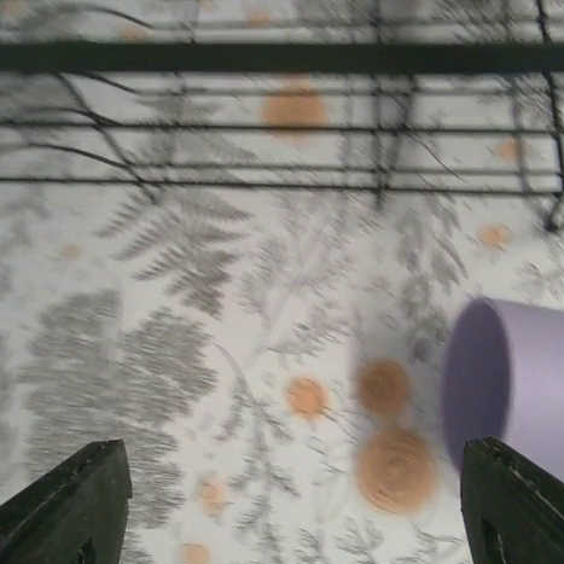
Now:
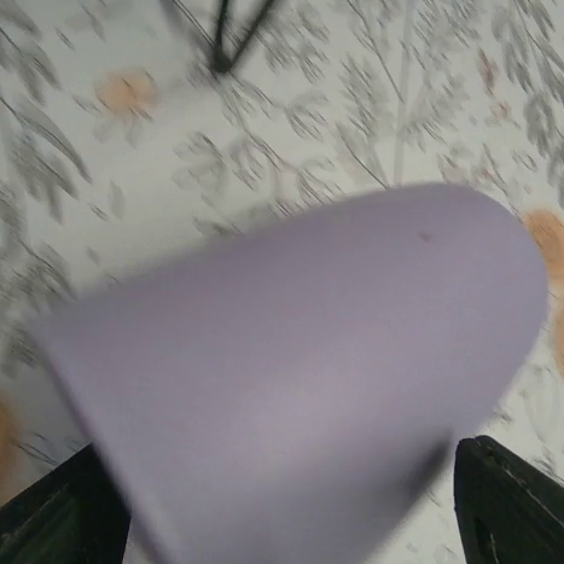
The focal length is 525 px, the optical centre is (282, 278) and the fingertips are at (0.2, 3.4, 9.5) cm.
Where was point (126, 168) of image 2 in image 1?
[486, 275]
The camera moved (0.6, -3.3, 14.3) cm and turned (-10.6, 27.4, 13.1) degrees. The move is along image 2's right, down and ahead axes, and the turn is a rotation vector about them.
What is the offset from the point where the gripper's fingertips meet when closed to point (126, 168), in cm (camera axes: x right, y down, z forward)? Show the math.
Match in image 1: (486, 275)
Lens distortion: small
With the camera's turn undone = (486, 275) rotated by (10.6, -27.4, -13.1) degrees = (211, 162)
Disparity in x = 211 - 126 = 85 px
Pixels from centre = 211 - 282 = -71 px
Depth = (focal length * move right - pixels from centre * move ahead) / disparity = (525 * 0.6 - (-71) * 14.3) / 85 = (315 - (-1015.3)) / 85 = 1330.3 / 85 = 15.7 cm
Right of the camera = (x - centre x) * depth / focal length = (126 - 282) * 15.7 / 525 = -4.7 cm
Down from the camera = (y - centre y) * depth / focal length = (168 - 278) * 15.7 / 525 = -3.3 cm
From the fingertips = (right, down, depth) - fingertips = (-4.7, -3.3, 15.7) - (0.2, 3.4, 9.5) = (-4.9, -6.7, 6.2) cm
Between the fingers? no
